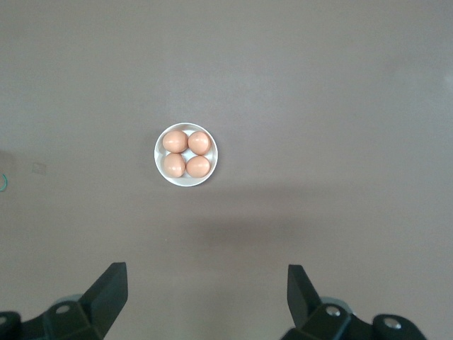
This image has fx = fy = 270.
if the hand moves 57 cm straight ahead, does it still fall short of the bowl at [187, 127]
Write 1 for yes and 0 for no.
0
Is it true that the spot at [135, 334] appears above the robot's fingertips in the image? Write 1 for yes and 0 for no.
0.
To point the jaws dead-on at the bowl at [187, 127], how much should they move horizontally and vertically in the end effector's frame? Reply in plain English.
You'd move 6.4 cm left and 10.0 cm up.
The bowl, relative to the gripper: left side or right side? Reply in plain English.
The bowl? left.
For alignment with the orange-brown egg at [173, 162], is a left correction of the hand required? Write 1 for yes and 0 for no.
1
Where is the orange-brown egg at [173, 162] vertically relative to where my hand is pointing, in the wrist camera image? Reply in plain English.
3.5 cm up in the wrist view.
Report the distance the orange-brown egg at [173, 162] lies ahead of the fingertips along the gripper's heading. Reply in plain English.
Roughly 36.0 cm.
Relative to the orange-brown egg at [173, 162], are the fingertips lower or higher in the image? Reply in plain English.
The fingertips are lower in the image.
